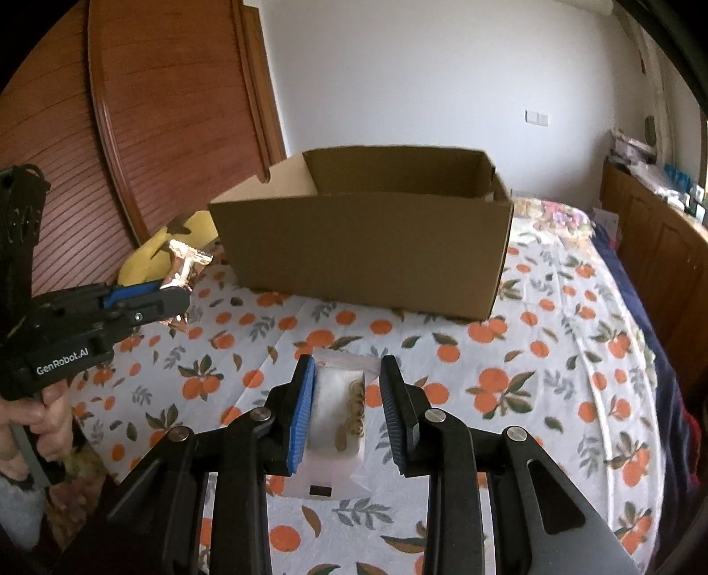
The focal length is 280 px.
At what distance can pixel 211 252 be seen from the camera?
44.4cm

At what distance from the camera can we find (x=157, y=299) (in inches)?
5.31

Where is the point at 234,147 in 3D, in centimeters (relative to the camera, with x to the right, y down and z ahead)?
(-48.1, -57.3, 93.6)

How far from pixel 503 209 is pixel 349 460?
0.613ft

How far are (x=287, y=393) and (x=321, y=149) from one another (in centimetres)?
43.0

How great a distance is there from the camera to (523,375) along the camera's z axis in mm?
194

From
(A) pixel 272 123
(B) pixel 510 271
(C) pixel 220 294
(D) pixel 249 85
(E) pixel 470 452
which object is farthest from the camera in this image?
(A) pixel 272 123

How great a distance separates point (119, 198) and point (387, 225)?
0.79 meters

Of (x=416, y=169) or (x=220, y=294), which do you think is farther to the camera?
(x=416, y=169)

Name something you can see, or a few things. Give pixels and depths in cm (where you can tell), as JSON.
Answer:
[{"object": "orange-print tablecloth", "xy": [553, 353], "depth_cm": 20.3}, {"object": "clear packet", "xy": [337, 418]}]

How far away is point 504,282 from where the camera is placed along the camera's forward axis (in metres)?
0.29

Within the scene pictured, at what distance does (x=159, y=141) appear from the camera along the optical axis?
2.006ft

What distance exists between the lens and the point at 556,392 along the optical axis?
17.2cm

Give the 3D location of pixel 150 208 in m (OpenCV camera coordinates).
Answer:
(-0.620, -0.247, 0.646)

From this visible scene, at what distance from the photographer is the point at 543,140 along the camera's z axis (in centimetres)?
135.5

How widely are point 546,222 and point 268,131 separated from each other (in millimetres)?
1292

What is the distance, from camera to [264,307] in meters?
0.30

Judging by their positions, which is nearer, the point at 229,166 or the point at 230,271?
the point at 230,271
